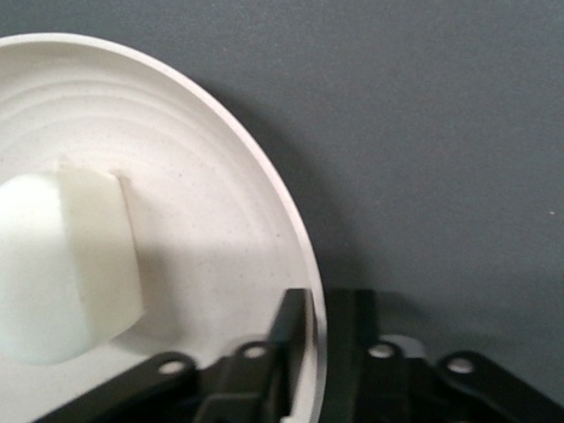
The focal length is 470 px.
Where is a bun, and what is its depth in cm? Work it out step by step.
Pixel: (51, 266)
Opposite edges: (31, 173), (67, 359)
Size in pixels = √((67 − 31)² + (359 − 173)²) = 189 px
Physical size ≈ 5.8 cm
Depth = focal length × physical size / size in pixels = 470 × 5.8 / 189 = 14.4 cm
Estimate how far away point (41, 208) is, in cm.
13.8
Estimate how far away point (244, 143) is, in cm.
14.4
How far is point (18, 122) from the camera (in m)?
0.17
